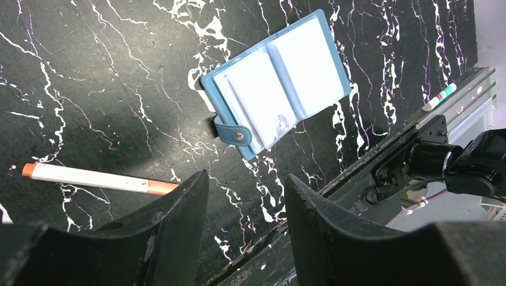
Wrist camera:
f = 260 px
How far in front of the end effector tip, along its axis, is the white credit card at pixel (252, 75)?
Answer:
0.143 metres
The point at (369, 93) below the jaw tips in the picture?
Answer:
No
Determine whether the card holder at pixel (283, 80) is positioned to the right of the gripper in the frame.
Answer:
Yes
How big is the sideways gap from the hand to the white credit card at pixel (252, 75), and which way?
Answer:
Right: 0.006 metres
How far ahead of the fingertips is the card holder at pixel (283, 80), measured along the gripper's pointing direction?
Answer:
0.154 metres
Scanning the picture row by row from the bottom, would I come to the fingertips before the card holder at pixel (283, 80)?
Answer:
Yes
